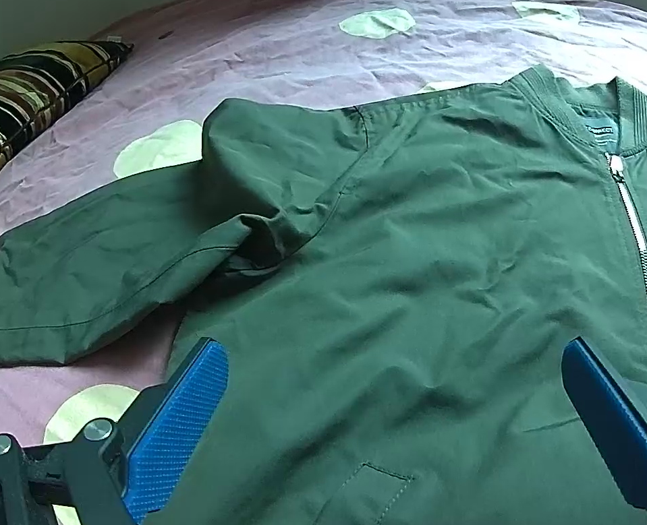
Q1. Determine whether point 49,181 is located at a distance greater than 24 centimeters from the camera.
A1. Yes

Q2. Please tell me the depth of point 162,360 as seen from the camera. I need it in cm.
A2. Roughly 22.1 centimeters

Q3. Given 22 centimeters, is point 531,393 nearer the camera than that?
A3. Yes

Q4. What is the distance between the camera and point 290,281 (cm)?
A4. Roughly 23.2 centimeters

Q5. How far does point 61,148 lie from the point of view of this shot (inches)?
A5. Roughly 16.2 inches

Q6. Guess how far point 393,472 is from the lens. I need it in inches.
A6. Roughly 6.1 inches

